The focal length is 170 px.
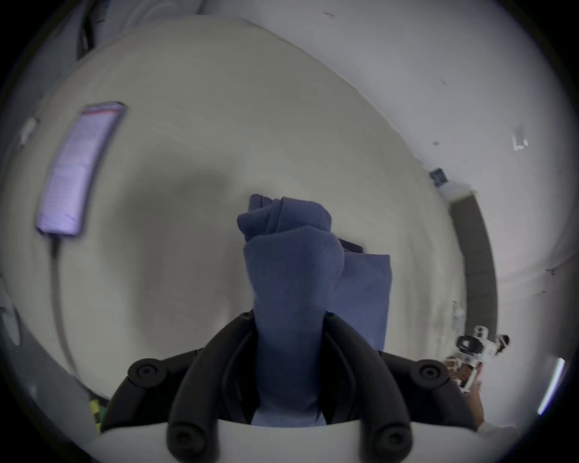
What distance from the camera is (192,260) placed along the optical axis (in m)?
0.122

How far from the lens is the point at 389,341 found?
24.8 centimetres

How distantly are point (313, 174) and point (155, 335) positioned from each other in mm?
237

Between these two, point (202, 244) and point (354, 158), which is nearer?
point (202, 244)

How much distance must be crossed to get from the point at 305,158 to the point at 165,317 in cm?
22.6

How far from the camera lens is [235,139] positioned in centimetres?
15.8

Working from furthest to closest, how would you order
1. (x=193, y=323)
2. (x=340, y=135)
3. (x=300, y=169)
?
1. (x=340, y=135)
2. (x=300, y=169)
3. (x=193, y=323)

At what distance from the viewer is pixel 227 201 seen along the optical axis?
0.145 meters

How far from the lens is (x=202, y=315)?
0.385 feet

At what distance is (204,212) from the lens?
13.4cm

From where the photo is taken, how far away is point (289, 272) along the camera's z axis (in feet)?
0.267

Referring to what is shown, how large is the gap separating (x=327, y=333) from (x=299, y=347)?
0.61 inches

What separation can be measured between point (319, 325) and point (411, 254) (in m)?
0.388

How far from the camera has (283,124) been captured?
197 mm

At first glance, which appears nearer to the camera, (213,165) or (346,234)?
(213,165)

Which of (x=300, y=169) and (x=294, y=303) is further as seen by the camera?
(x=300, y=169)

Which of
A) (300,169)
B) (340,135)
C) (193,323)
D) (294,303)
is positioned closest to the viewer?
(294,303)

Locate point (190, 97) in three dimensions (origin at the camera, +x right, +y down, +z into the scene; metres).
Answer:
(-0.114, -0.155, 0.134)

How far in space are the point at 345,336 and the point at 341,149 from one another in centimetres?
27.3

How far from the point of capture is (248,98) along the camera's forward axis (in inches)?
6.89

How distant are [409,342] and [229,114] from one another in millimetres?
574

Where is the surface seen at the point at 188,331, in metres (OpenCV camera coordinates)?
(-0.082, 0.081, 0.108)

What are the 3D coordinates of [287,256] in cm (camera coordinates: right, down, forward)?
(-0.1, 1.2, 8.3)
